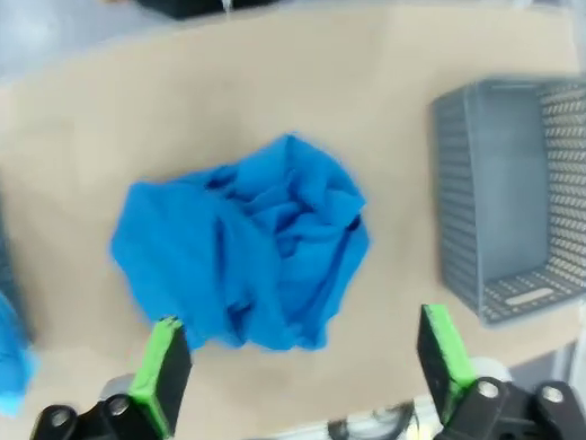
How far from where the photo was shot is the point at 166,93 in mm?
488

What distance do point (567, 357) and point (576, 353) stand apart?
0.059 meters

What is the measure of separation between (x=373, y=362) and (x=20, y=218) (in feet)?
1.829

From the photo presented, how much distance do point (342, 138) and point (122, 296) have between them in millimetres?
364

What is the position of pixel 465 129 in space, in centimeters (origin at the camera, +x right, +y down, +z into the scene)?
(19.1, -10.3, 42.1)

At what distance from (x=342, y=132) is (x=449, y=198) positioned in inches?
6.39

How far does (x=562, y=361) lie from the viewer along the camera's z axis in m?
1.704

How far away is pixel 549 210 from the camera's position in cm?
56.3

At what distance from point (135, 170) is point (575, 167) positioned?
0.609m

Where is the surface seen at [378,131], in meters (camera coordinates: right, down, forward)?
(0.111, -0.117, 0.522)

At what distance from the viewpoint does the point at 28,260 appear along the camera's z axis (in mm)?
502

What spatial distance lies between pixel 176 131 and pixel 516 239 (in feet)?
1.698

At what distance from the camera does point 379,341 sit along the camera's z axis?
57.3 cm

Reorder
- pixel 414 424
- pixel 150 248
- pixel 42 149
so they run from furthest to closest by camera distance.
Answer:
1. pixel 414 424
2. pixel 42 149
3. pixel 150 248

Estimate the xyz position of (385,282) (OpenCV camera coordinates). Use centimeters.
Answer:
(13.0, 8.7, 55.8)

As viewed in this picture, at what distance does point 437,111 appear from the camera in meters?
0.495

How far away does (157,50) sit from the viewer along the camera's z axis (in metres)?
0.477

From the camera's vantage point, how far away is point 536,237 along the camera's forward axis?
57.0 centimetres

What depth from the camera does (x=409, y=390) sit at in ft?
1.949

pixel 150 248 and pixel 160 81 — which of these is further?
pixel 160 81

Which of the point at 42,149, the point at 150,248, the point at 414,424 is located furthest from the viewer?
the point at 414,424

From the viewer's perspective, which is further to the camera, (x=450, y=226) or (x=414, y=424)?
(x=414, y=424)
